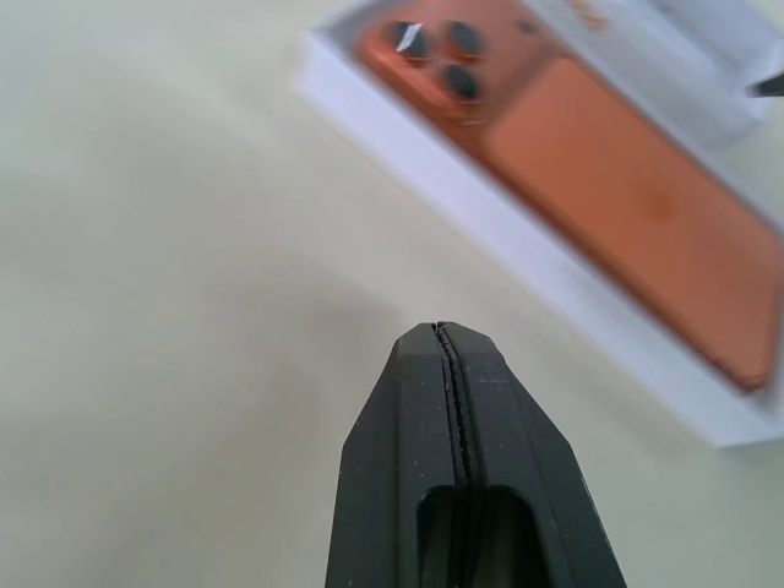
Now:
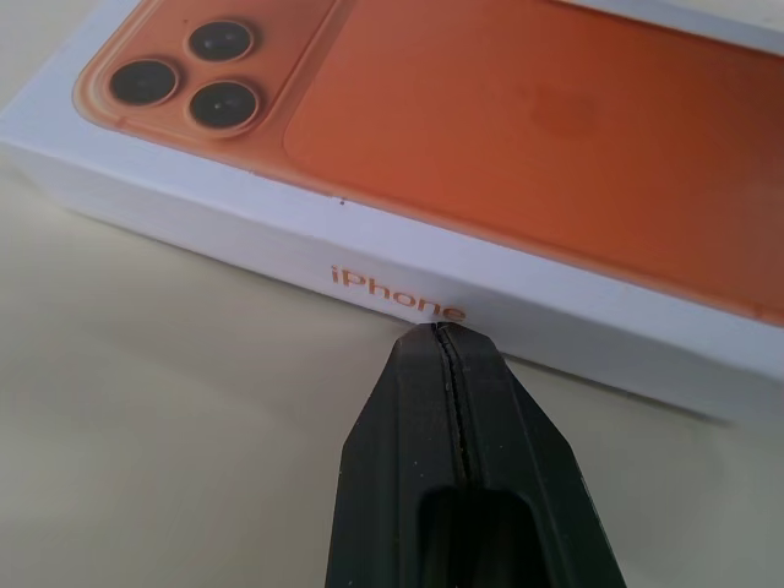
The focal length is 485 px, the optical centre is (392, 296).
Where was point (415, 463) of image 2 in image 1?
on the gripper
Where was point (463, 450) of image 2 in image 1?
on the gripper
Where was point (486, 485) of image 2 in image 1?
on the gripper
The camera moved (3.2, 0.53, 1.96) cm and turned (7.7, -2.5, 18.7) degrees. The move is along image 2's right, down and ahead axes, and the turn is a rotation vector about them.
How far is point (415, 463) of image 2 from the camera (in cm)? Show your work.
In image 1: it moves with the camera, so can't triangulate
Estimated depth: about 5.7 cm
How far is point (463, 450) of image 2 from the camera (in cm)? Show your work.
In image 1: it moves with the camera, so can't triangulate
Estimated depth: about 5.9 cm
